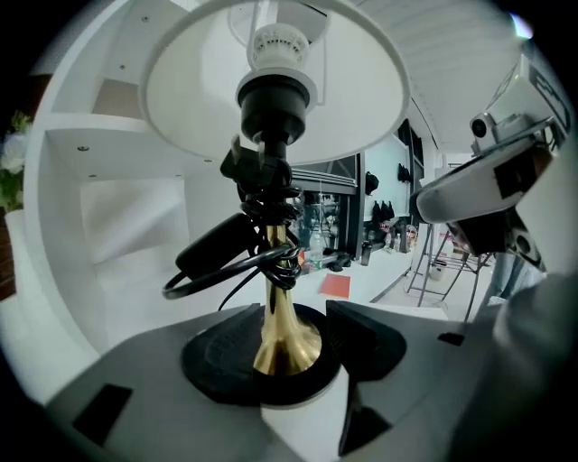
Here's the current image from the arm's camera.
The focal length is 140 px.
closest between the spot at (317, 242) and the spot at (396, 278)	The spot at (317, 242).
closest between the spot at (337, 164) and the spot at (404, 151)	The spot at (337, 164).
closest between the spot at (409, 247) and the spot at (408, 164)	The spot at (409, 247).
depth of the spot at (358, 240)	120 cm.
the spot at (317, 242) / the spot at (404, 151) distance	236 cm.
